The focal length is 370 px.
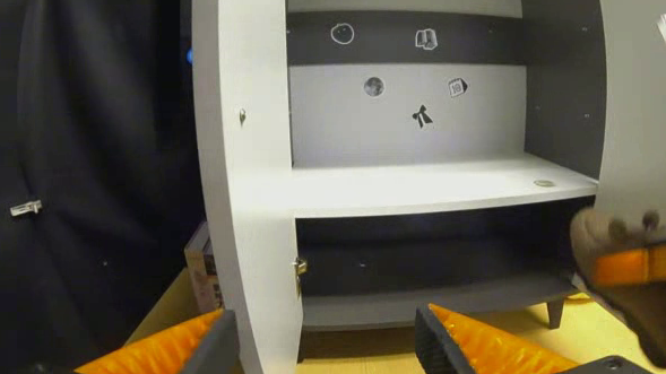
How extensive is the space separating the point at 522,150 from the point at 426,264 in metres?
0.357

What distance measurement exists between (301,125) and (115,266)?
0.720 meters

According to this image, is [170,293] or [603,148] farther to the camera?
[170,293]

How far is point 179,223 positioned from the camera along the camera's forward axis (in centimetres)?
91.1

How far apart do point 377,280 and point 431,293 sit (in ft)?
0.313

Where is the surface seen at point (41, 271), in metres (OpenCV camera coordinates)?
(-0.764, 0.290, 0.705)

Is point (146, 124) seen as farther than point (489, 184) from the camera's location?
Yes

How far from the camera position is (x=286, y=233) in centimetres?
37.6

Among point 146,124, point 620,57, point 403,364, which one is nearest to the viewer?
point 620,57

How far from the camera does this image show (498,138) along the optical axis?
701 mm

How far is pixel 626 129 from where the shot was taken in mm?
370

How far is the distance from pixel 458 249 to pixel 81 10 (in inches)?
43.63

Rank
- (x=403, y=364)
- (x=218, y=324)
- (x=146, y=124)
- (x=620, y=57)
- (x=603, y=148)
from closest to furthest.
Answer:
1. (x=218, y=324)
2. (x=620, y=57)
3. (x=603, y=148)
4. (x=403, y=364)
5. (x=146, y=124)

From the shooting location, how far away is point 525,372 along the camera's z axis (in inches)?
3.49

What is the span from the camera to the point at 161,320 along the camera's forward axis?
2.130 ft

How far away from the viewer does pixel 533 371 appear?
0.088 m

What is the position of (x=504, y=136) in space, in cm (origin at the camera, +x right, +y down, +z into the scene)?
(36.7, -11.3, 70.0)

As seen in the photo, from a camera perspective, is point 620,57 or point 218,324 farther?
point 620,57

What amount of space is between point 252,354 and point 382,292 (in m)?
0.366

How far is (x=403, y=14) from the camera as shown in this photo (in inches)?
24.19

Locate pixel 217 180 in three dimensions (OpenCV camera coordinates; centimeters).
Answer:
(-5.7, -0.3, 17.2)

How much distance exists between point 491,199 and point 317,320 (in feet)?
0.992

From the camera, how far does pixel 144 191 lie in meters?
0.869
